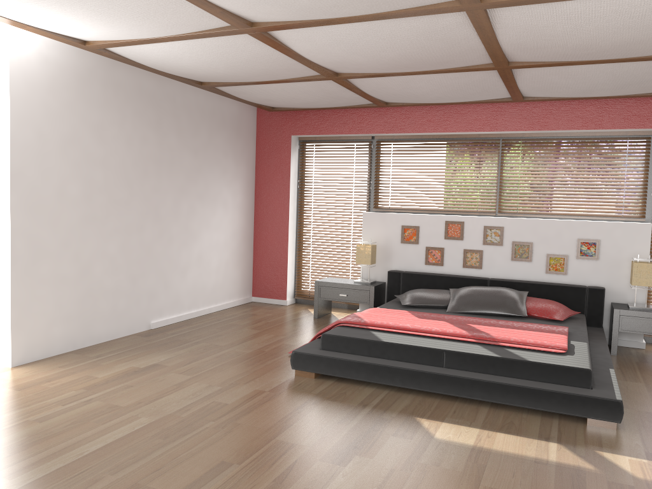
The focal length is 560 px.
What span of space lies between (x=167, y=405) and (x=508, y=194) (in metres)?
4.24

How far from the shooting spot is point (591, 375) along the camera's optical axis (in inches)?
138

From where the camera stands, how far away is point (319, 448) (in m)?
2.95

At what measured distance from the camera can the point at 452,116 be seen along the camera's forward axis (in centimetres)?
612

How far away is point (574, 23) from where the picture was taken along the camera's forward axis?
3.19 m

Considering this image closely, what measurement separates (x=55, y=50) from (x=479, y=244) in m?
4.32

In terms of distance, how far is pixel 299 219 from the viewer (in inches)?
280

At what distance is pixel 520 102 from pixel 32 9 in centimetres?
452

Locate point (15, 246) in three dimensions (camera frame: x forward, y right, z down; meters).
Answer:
(4.12, -2.26, 0.01)

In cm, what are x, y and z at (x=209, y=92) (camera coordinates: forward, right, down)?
(616, -127, -166)

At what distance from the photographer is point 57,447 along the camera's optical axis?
2.86 m

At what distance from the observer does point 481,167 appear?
6.19 metres

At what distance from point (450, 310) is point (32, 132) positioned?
3798 millimetres

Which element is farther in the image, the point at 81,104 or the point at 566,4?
the point at 81,104

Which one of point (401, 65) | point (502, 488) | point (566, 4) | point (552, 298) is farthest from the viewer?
point (552, 298)

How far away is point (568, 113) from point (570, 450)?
147 inches

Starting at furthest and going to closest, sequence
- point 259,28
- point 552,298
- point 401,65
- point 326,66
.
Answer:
point 552,298 > point 326,66 > point 401,65 > point 259,28

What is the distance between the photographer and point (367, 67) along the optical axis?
435 cm

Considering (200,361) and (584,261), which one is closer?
(200,361)

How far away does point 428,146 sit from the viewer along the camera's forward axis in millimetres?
6434

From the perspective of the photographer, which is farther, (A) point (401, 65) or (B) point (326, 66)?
(B) point (326, 66)

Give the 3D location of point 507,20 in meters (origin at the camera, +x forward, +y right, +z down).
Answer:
(3.26, 1.05, -1.29)

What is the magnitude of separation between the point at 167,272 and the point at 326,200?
220 cm
